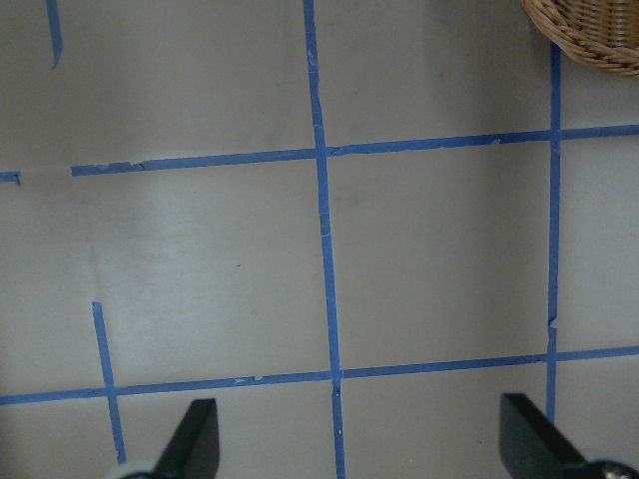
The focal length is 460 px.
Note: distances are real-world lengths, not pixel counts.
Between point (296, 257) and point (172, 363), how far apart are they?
7.00 inches

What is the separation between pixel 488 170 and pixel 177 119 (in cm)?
31.5

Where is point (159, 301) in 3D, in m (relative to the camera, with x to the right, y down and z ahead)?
(-0.171, 0.066, 0.488)

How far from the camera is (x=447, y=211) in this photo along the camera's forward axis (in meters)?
0.48

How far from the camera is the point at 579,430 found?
525mm

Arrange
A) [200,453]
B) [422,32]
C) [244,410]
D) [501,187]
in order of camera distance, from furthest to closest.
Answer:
[244,410] → [501,187] → [422,32] → [200,453]

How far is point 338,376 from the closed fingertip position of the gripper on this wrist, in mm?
359

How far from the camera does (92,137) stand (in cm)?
45.7

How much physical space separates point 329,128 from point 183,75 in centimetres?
15.0

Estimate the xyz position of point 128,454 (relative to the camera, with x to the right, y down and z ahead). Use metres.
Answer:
(-0.217, 0.241, 0.519)

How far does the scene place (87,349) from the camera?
1.626ft

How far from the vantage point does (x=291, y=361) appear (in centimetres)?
50.3

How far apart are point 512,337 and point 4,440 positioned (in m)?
0.57

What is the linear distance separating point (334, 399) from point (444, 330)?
0.466ft

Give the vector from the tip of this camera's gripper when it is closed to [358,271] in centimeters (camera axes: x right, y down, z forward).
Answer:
(2.7, -2.4, 32.6)

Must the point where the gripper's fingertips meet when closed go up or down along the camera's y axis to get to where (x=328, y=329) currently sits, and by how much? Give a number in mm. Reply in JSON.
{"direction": "down", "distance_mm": 39}

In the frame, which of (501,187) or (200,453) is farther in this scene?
(501,187)

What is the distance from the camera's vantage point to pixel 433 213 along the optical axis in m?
0.48

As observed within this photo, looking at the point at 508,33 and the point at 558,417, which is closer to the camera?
the point at 508,33

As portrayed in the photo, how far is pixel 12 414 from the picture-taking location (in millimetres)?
507

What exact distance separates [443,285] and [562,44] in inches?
9.73

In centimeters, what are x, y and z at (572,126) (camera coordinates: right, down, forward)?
(25.1, -11.4, 46.4)

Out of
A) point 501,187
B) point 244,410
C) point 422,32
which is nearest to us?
point 422,32

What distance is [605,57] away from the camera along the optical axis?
383 millimetres

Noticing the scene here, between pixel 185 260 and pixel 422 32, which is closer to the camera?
pixel 422 32

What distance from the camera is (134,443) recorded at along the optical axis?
20.35 inches

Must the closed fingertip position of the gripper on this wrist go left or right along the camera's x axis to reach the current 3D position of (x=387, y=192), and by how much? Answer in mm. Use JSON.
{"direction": "right", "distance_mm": 56}
